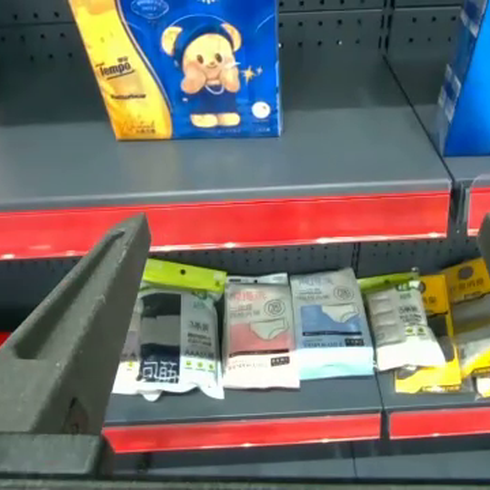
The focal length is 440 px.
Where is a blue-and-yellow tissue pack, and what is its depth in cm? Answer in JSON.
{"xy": [184, 53], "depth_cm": 37.3}
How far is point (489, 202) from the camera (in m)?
0.38
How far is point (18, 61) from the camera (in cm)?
57.3
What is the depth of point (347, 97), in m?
0.51
